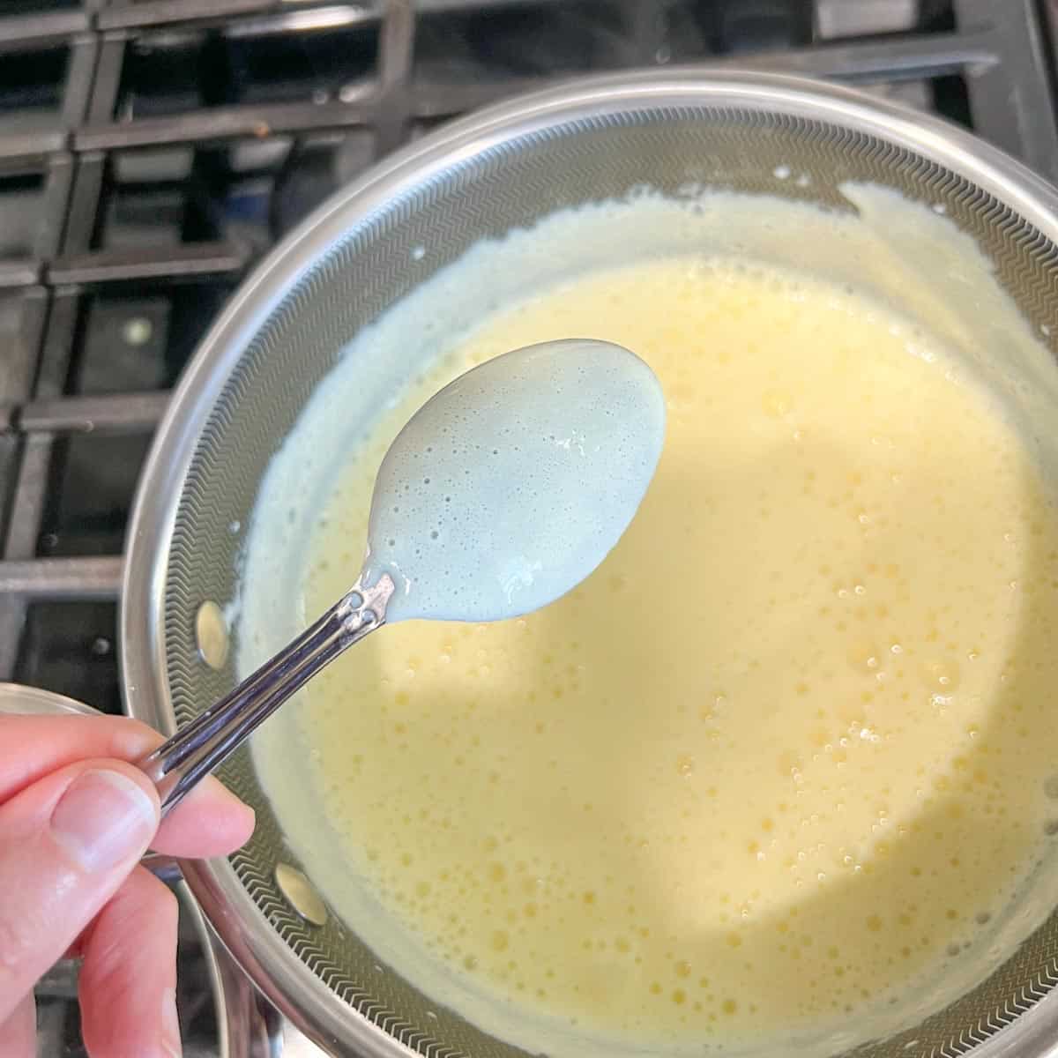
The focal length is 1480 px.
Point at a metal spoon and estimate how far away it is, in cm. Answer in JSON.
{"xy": [531, 530], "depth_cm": 22.5}
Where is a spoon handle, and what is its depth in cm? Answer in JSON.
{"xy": [263, 693], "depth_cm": 20.4}
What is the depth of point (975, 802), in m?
0.25
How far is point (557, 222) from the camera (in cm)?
28.4
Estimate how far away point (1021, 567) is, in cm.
26.3
